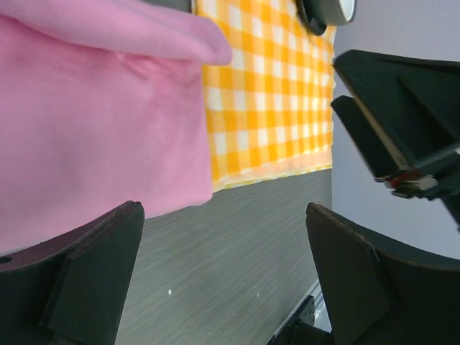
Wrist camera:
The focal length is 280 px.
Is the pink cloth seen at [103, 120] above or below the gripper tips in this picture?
Above.

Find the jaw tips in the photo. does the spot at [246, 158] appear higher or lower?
Higher.

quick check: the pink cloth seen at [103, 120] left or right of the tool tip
Left.

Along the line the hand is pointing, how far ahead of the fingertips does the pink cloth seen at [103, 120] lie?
0.078 m.

